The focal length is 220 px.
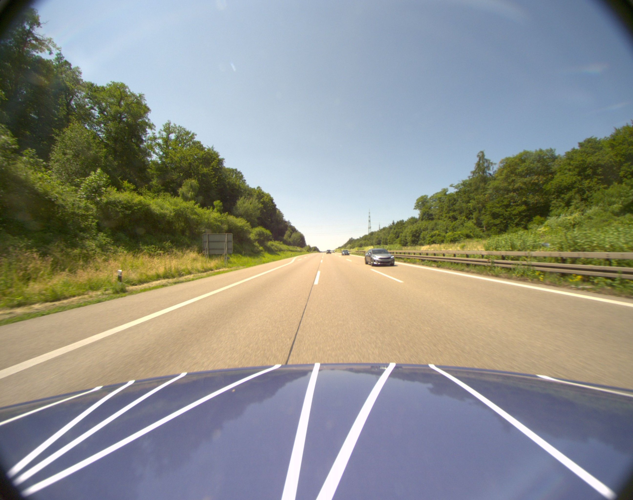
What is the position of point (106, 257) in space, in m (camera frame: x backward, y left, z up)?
(-13.12, 12.49, -0.27)

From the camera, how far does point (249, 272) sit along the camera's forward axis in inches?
693

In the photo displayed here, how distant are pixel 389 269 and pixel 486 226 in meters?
79.3

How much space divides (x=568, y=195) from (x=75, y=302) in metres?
78.0

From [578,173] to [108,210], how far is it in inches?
3281

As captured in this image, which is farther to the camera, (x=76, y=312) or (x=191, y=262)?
(x=191, y=262)

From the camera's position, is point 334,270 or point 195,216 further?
point 195,216

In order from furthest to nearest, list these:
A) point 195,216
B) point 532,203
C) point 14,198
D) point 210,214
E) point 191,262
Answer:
point 532,203, point 210,214, point 195,216, point 191,262, point 14,198

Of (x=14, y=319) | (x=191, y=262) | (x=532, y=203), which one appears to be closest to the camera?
(x=14, y=319)

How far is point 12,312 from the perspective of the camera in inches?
271

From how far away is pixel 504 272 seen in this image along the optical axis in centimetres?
1006

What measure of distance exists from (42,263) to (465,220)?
84698 millimetres

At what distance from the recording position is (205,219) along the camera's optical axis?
95.6 ft

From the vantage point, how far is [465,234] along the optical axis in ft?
205

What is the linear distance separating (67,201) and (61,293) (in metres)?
9.50

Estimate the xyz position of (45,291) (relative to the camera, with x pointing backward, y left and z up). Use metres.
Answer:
(-8.06, 9.87, -1.43)

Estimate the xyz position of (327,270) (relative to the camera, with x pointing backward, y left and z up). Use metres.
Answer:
(-17.19, -0.75, -1.41)

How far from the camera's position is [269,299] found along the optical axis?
7.68m

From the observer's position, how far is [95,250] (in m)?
12.9

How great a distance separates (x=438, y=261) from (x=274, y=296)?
13.0 m

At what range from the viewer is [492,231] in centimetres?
6658

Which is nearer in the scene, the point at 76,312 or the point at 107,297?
the point at 76,312

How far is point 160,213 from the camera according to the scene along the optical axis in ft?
66.1
